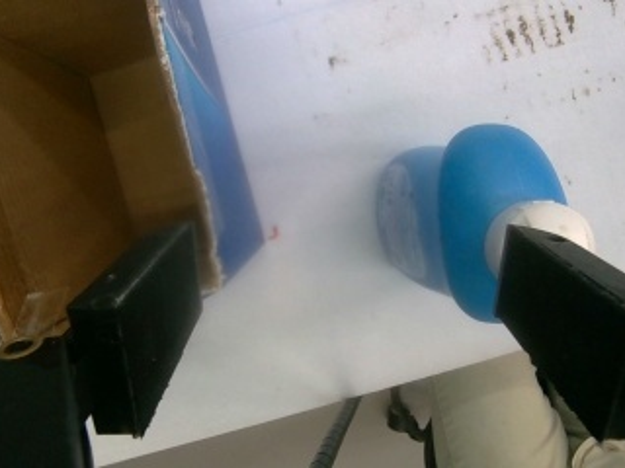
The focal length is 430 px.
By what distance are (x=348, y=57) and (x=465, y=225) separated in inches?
7.97

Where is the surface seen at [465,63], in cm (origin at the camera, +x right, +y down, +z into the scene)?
(11.6, -12.9, 32.1)

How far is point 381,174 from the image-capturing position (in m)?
0.325

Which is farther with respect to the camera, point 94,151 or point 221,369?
point 221,369

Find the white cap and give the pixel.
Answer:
(541,223)

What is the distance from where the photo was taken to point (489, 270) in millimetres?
158

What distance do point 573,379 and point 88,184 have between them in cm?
27.6

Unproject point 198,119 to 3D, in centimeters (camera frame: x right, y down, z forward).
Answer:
(-5.0, -5.0, 18.3)

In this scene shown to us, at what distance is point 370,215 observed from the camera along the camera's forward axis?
1.080ft

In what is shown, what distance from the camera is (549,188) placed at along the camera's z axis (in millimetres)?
166

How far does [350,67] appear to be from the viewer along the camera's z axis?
0.318 meters

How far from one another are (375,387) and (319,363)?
0.165 ft

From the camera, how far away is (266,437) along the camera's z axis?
1.029 metres

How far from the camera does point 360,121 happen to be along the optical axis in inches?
12.69

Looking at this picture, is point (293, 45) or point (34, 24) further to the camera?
point (293, 45)

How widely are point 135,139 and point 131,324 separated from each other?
0.277 metres

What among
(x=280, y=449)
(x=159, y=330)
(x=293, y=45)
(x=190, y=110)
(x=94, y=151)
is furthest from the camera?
(x=280, y=449)

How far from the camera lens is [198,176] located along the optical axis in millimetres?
160
